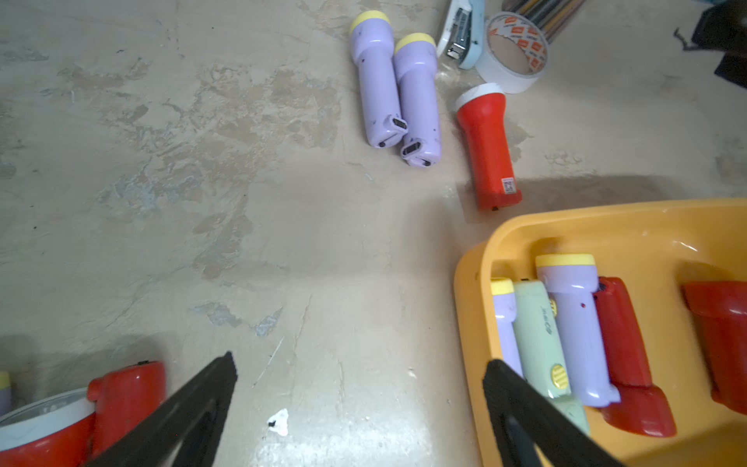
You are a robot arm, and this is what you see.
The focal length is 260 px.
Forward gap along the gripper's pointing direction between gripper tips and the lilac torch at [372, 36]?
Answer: Roughly 0.252 m
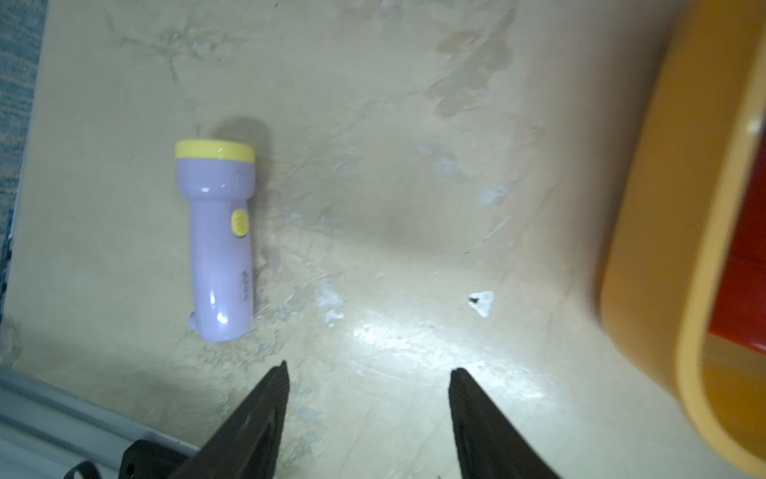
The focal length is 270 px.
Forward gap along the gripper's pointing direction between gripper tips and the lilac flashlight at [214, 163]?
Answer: Roughly 0.094 m
